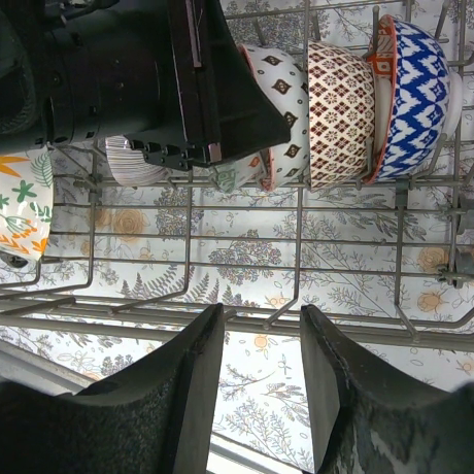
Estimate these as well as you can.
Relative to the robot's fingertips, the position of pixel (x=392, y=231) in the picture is higher.
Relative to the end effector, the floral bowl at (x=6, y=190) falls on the left.
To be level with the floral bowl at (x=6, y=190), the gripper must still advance 177 mm.
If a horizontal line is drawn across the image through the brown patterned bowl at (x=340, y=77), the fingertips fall below it.
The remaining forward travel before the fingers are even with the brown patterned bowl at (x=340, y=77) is 180 mm.
